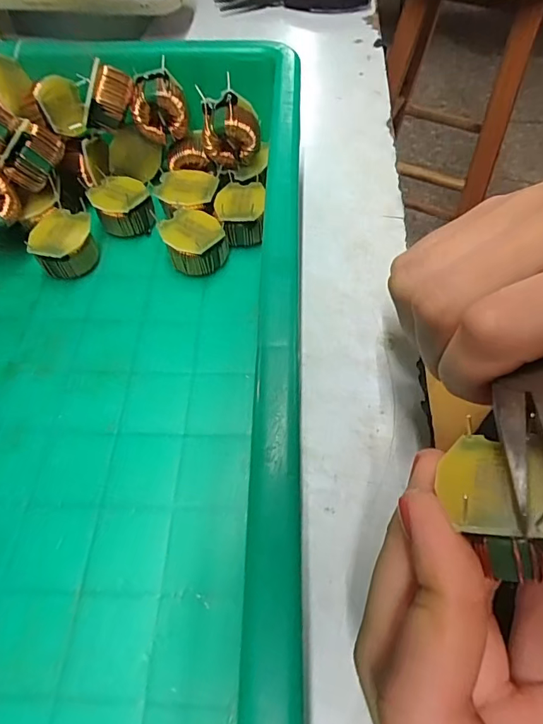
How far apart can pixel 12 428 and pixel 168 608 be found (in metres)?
0.094

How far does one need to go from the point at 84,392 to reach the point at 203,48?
0.175m

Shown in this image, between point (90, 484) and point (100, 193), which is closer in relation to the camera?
point (90, 484)

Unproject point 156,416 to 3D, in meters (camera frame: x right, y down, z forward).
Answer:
(-0.046, 0.022, 0.179)

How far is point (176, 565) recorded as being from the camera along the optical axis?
0.149 meters

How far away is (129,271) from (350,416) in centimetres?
13.0

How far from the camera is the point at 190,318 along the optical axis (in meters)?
0.206

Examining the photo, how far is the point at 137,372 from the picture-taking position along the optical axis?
0.190 m

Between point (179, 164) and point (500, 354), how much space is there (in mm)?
189

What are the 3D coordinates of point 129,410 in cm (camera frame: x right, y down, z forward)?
(-5.7, 2.0, 18.1)

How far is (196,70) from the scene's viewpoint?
0.223 metres

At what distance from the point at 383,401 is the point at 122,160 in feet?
0.619

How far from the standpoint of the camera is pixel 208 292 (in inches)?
8.41

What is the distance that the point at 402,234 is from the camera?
231mm

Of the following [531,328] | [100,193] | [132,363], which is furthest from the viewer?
[100,193]

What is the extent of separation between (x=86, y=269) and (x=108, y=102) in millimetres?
79

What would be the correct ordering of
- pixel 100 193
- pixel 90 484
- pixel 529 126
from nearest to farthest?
1. pixel 90 484
2. pixel 100 193
3. pixel 529 126

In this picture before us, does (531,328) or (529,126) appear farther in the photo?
(529,126)

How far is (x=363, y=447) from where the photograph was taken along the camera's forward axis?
0.565 ft

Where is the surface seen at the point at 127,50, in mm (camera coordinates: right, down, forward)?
(-71, -154, 221)

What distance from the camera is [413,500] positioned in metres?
0.098

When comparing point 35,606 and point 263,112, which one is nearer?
point 35,606

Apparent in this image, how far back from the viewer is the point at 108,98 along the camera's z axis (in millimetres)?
212
